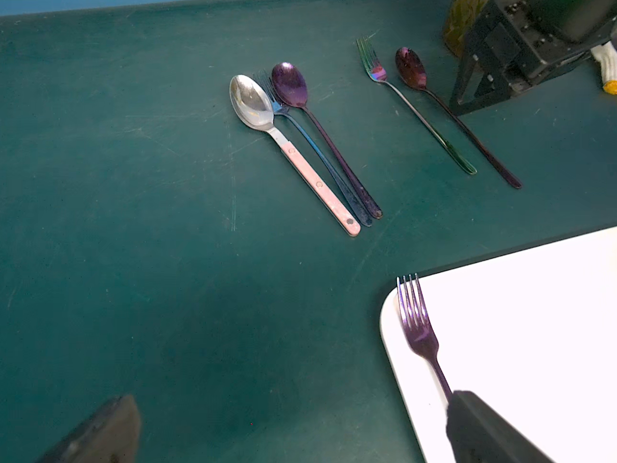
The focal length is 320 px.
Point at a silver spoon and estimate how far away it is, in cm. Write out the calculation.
Location: (252, 105)
Edges: (231, 80), (358, 232)
Apparent span = sqrt((358 - 231)**2 + (232 - 80)**2) = 198 px
Real span ~ 19.8 cm
Distance from the camera = focal length * real span / apparent span = 320 * 19.8 / 198 = 32.0 cm
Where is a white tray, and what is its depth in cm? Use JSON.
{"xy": [594, 332], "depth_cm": 26.1}
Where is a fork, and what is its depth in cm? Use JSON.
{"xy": [373, 67], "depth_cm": 40.0}
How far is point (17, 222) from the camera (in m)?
0.28
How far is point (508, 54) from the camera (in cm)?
23.8
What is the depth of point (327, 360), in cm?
24.3
